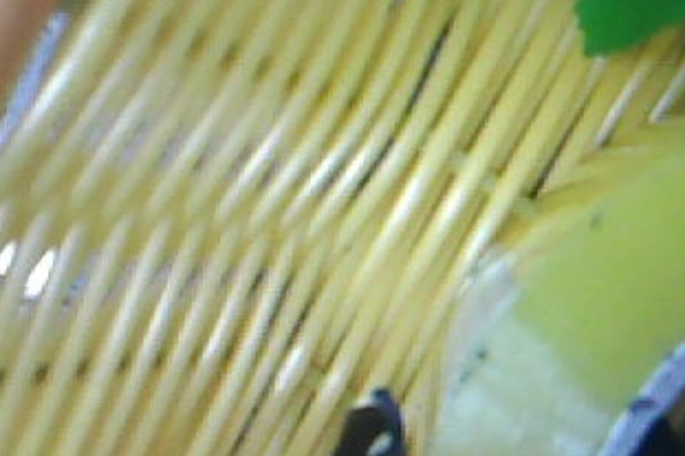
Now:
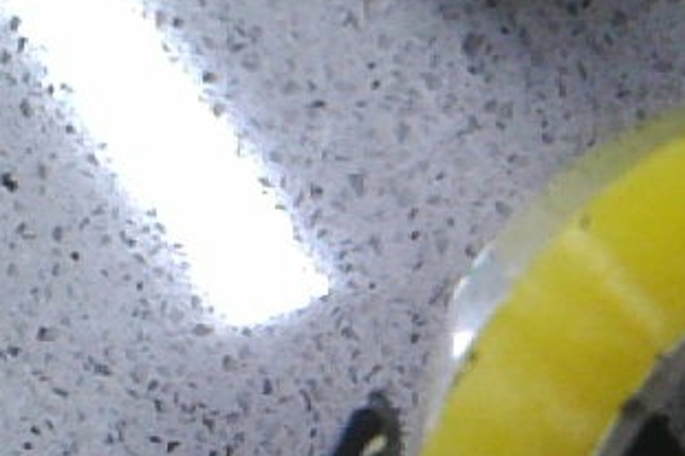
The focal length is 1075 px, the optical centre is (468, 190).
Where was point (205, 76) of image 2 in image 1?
out of view
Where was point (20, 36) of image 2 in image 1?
out of view
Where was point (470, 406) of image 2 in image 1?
moved
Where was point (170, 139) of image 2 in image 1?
out of view
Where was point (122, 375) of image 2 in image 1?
out of view
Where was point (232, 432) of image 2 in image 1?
out of view
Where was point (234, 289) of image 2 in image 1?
out of view
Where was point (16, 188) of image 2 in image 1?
out of view
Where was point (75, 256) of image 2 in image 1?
out of view
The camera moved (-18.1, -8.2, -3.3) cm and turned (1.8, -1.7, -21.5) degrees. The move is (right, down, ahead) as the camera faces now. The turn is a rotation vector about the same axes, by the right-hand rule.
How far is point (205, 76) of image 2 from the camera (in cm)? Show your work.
In image 1: out of view, so can't triangulate
Depth ≈ 18.1 cm
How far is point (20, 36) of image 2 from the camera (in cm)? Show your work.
In image 1: out of view, so can't triangulate
Depth ≈ 18.0 cm
